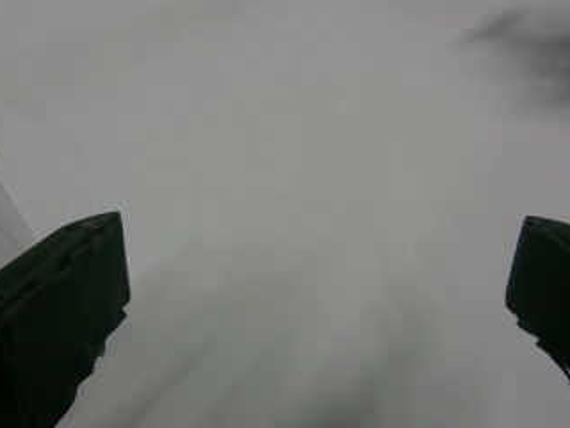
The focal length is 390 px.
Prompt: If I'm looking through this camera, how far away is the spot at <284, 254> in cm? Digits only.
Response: 16.8

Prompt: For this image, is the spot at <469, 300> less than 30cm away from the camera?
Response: yep

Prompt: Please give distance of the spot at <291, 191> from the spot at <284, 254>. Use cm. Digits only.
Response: 3.7

